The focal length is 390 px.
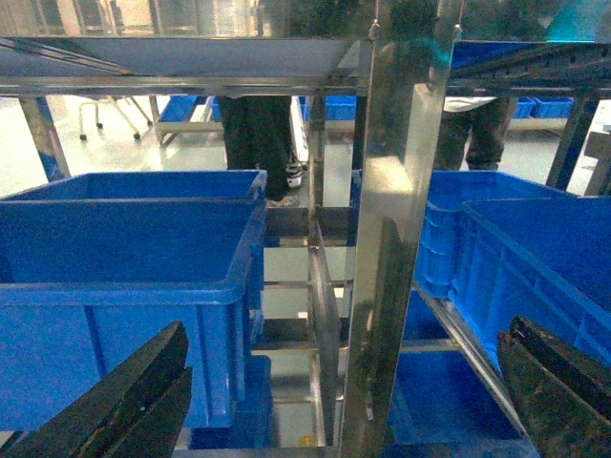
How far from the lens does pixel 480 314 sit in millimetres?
544

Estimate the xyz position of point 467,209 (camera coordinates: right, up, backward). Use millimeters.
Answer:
(222, 43, -561)

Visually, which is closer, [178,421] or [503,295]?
[178,421]

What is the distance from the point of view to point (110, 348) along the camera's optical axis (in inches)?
14.46

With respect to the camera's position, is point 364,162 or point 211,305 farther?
point 211,305

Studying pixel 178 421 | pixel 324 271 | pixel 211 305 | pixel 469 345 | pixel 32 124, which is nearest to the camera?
pixel 178 421

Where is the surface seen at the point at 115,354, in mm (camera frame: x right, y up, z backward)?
(-192, -112, -370)

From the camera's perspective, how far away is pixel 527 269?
16.72 inches

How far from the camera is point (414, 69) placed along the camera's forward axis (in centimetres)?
17.9

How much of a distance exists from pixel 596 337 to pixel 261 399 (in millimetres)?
647

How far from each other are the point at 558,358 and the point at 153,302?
32.1cm

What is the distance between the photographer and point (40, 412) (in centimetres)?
39.2

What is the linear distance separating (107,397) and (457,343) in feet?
2.034

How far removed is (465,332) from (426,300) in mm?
129

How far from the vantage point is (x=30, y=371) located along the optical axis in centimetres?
37.2

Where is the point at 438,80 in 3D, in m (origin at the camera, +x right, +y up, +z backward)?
(0.059, 0.075, -0.182)

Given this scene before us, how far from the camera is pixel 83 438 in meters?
0.064

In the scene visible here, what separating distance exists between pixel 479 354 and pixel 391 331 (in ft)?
1.232

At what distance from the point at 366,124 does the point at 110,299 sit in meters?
0.268

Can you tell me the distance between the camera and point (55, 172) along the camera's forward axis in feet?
3.068

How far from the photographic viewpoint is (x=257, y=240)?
1.554 ft

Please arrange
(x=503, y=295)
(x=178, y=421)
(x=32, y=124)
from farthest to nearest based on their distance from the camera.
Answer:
(x=32, y=124) → (x=503, y=295) → (x=178, y=421)

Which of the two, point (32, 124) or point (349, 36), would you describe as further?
point (32, 124)
